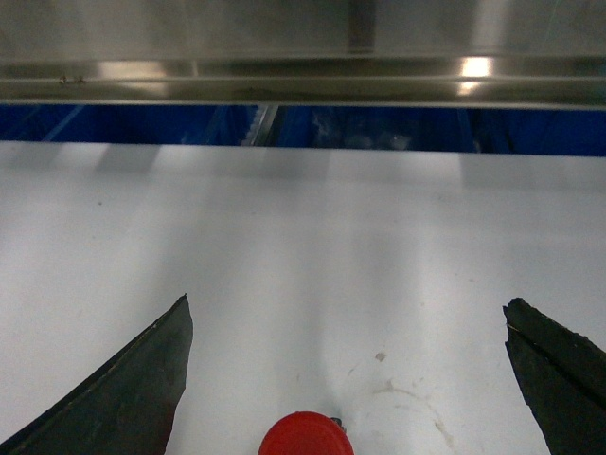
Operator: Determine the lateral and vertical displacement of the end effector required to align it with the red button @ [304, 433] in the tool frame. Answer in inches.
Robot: The gripper should go 0.5 inches left and 2.7 inches down.
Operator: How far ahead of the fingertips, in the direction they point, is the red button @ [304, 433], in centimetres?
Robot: Around 1.1 centimetres forward.
